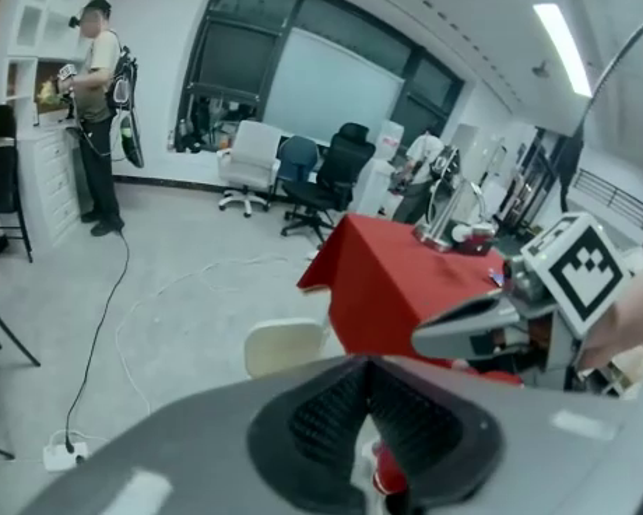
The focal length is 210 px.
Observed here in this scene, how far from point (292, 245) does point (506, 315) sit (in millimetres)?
1788

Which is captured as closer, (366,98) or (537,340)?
(537,340)

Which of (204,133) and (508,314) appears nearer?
(508,314)

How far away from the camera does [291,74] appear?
2.00m

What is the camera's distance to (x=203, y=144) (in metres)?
2.24

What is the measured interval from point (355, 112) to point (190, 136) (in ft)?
6.68

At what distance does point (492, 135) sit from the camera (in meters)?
2.19

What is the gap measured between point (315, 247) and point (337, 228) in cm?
128.2

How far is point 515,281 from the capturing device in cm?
14.2

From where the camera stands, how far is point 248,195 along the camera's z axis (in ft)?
7.11

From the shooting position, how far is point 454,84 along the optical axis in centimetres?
231.3

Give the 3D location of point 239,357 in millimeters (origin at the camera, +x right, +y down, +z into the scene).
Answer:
(-401, 472, 956)

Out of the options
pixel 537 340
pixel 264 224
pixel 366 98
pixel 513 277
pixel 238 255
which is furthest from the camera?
pixel 366 98

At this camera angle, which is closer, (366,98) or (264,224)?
(264,224)

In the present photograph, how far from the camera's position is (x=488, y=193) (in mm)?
2732

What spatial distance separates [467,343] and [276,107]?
2.82 metres

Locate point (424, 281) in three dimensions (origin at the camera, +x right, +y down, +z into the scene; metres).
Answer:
(0.224, 0.056, 0.425)

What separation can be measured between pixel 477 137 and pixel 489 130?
0.92 meters

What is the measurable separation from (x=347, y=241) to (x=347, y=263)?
67mm

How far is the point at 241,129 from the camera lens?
6.430ft

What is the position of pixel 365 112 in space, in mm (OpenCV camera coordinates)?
(523, -1950, 2444)

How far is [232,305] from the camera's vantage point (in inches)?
46.87

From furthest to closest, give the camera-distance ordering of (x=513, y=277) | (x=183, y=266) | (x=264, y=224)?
(x=264, y=224) > (x=183, y=266) > (x=513, y=277)
